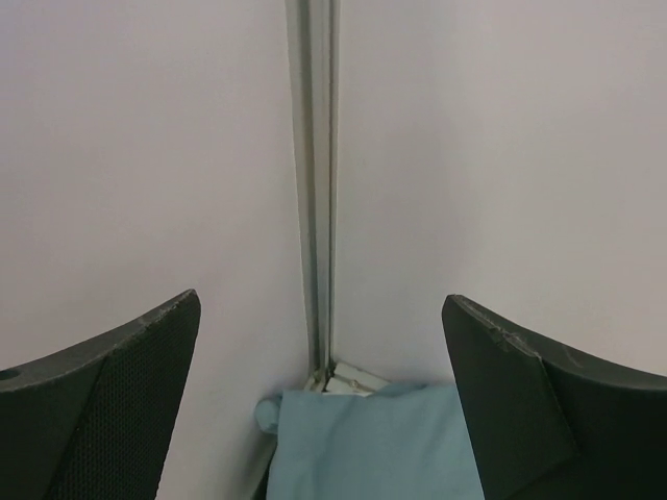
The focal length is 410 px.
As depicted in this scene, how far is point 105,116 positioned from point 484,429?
7.85 inches

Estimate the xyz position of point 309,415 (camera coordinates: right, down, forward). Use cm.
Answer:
(-3.0, 19.4, 48.6)

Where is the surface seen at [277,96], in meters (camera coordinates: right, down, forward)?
(-0.044, -0.121, 0.316)

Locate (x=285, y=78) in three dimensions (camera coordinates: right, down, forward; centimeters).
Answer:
(-3.9, -13.5, 31.7)

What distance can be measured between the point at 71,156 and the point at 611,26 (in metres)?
0.304

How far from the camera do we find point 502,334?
103 mm

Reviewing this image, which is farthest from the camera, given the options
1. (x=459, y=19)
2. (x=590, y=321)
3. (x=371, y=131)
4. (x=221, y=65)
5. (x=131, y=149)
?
(x=590, y=321)

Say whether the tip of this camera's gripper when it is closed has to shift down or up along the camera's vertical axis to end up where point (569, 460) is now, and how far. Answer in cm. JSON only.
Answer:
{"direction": "down", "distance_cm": 2.0}

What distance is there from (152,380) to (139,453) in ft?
0.057

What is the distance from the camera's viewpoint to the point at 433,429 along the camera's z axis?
485 mm

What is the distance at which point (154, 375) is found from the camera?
10.9 centimetres

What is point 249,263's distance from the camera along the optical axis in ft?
1.163

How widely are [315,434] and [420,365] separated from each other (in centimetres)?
17.0

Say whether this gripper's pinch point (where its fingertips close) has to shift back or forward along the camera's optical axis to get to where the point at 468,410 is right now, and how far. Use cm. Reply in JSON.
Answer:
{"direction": "back", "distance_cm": 2.3}

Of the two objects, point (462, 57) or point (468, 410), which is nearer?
point (468, 410)

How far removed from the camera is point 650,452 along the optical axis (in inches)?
2.28

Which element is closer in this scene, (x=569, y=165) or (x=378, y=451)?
(x=569, y=165)

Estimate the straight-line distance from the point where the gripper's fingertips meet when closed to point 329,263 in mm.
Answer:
331

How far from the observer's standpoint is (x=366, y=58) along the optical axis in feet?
1.041

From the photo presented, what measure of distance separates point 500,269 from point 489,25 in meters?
0.214

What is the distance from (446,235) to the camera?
0.393 meters

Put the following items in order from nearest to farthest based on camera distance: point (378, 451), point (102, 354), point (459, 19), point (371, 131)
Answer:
1. point (102, 354)
2. point (459, 19)
3. point (371, 131)
4. point (378, 451)

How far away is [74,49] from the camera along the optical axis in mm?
165

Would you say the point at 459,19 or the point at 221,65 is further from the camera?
the point at 459,19

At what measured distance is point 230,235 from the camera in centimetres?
31.6

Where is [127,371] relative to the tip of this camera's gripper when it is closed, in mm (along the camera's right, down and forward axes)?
(-45, 9, -55)

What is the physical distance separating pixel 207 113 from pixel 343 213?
0.206m
